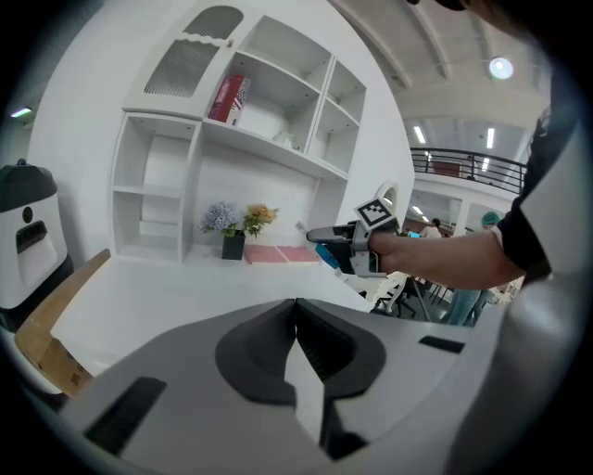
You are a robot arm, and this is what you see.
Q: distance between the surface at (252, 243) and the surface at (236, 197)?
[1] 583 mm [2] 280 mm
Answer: [2]
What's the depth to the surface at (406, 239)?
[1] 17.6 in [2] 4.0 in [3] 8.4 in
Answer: [3]
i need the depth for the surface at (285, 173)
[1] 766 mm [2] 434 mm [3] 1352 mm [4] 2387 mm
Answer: [1]
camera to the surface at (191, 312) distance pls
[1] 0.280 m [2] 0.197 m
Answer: [1]
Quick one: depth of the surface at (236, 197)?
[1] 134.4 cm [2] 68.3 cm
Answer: [2]
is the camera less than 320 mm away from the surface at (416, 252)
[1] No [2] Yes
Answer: [2]
